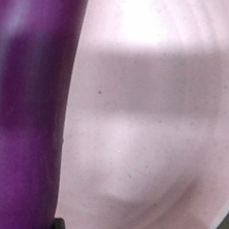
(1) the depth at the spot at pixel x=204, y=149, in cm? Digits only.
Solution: 18.2
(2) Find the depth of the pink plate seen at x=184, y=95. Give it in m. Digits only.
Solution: 0.183
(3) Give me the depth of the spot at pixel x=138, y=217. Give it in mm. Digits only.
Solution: 194
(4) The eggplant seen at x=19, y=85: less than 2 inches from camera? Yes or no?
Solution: no
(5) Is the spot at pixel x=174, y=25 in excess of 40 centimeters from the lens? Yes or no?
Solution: no
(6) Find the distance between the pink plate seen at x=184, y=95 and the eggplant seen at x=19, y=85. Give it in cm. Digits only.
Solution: 9.0
